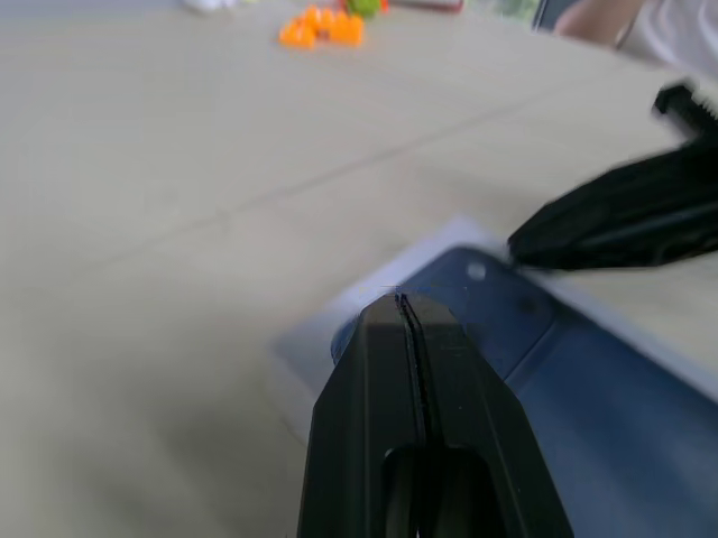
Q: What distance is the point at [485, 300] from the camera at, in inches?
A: ~6.2 inches.
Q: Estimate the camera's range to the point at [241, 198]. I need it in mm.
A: ~233 millimetres.
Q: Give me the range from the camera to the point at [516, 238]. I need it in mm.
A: ~152 millimetres.
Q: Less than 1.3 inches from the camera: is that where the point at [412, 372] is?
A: No.
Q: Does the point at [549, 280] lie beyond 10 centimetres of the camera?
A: Yes.
